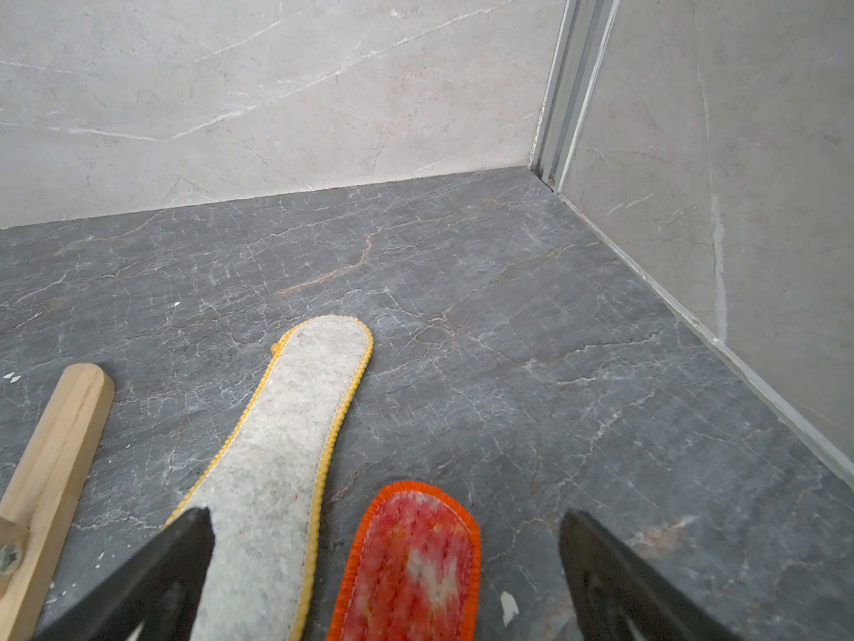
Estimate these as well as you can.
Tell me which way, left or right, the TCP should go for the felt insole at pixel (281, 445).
left
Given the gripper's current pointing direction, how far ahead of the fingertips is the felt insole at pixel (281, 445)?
80mm
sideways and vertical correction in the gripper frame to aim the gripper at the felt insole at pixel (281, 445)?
60mm to the left and 52mm down
